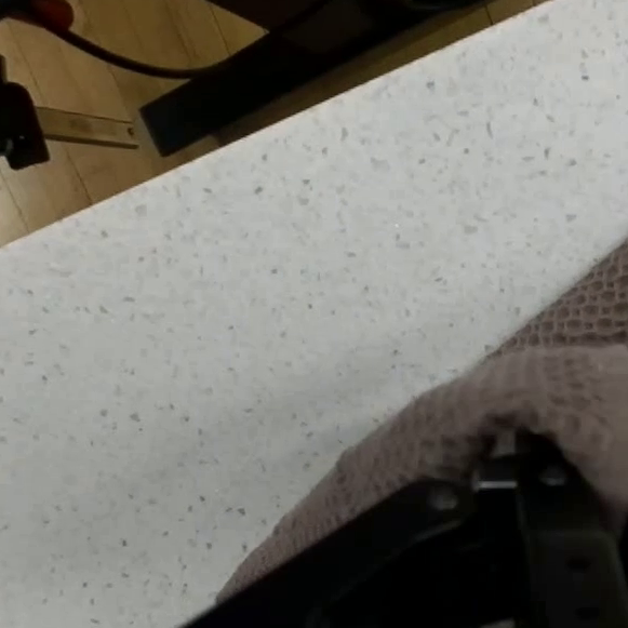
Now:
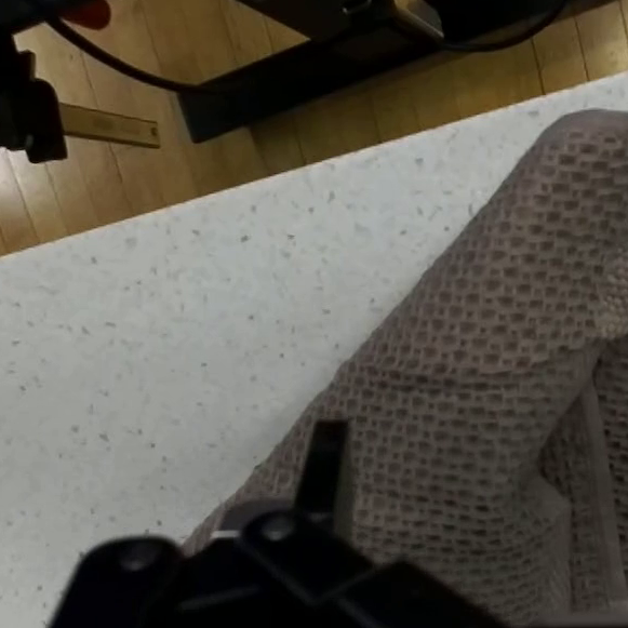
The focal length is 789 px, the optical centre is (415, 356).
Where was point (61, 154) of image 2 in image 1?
[43, 156]
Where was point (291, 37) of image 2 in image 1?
[248, 34]
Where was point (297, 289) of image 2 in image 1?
[319, 235]
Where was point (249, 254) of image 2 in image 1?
[265, 206]
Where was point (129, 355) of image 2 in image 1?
[151, 328]
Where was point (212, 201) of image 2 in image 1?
[220, 156]
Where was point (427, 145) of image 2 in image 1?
[437, 67]
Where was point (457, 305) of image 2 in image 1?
moved
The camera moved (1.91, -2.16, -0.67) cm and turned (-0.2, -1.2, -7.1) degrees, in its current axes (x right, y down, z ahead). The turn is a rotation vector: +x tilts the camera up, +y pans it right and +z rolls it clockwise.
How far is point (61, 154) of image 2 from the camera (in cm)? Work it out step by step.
Match in image 1: (43, 156)
Lens distortion: small
With the camera's turn undone = (43, 156) rotated by (0.2, 1.2, 7.1) degrees = (90, 112)
Disparity in y = 112 - 154 = -42 px
Pixels from centre = 112 - 356 = -244 px
Depth = (focal length · move down - pixels from centre · move ahead) / disparity = (789 · (-2.16) - (-244) · (-0.67)) / (-42) = (-1704.24 - 163.48) / (-42) = -1867.72 / (-42) = 44.5 cm
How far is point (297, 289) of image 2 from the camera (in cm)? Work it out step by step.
Match in image 1: (319, 235)
Lens distortion: small
With the camera's turn undone = (319, 235) rotated by (0.2, 1.2, 7.1) degrees = (351, 223)
Disparity in y = 223 - 289 = -66 px
Pixels from centre = 223 - 356 = -133 px
Depth = (focal length · move down - pixels from centre · move ahead) / disparity = (789 · (-2.16) - (-133) · (-0.67)) / (-66) = (-1704.24 - 89.11) / (-66) = -1793.35 / (-66) = 27.2 cm
